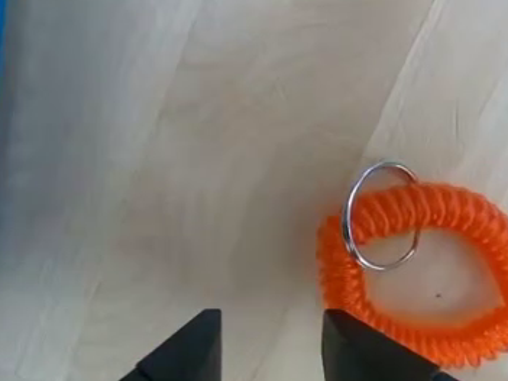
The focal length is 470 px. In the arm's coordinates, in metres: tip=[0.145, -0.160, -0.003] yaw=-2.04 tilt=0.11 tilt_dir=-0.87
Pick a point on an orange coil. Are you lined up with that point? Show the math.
Orange coil: at (420, 206)
Where the gripper would land: (265, 315)
Offset right in the image ≈ 0.035 m
Offset up in the image ≈ 0.029 m
Image right, in the arm's axes = (cos(yaw), sin(yaw)) = (cos(-2.04), sin(-2.04)) = (-0.452, -0.892)
Image up, in the arm's axes = (-sin(yaw), cos(yaw)) = (0.892, -0.452)
Move = offset right × image right + offset up × image up = 0.035 × (-0.452, -0.892) + 0.029 × (0.892, -0.452) = (0.010, -0.044) m
Goal = tip + move = (0.145, -0.160) + (0.010, -0.044) = (0.155, -0.204) m
Length of the move = √(0.010² + (-0.044)²) = 0.045 m
Lined up (within 0.02 m)? 0.045 ≥ 0.02, so no
